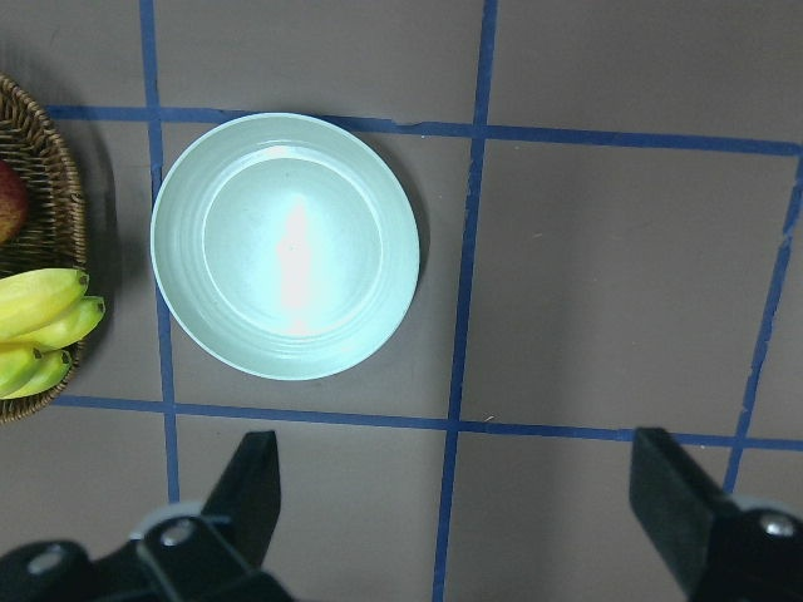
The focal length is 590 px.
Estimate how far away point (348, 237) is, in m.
0.45
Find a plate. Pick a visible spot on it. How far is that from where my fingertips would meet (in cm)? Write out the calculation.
Where the fingertips would meet: pixel (453, 441), depth ≈ 15.9 cm
Plate: pixel (285, 235), depth ≈ 44.8 cm
Ahead = object depth - fingertip depth = 44.8 - 15.9 = 28.9 cm
Right of the fingertips ≈ -10.8 cm
Down from the fingertips ≈ -8.8 cm
Total distance = √(ahead² + right² + down²) = √(28.9² + (-10.8)² + (-8.8)²) = 32.1 cm
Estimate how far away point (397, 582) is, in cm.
54.0
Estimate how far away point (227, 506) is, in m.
0.11
